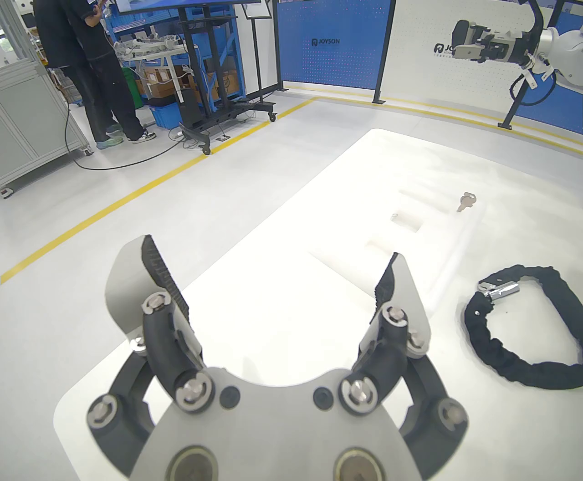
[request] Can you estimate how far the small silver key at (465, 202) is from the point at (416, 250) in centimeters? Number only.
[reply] 15.4
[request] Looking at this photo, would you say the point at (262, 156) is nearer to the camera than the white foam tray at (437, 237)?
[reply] no
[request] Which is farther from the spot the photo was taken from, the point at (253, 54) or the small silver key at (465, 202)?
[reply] point at (253, 54)
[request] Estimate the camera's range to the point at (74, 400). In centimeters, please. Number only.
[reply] 24.0
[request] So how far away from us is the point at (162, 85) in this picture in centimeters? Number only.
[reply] 227.5
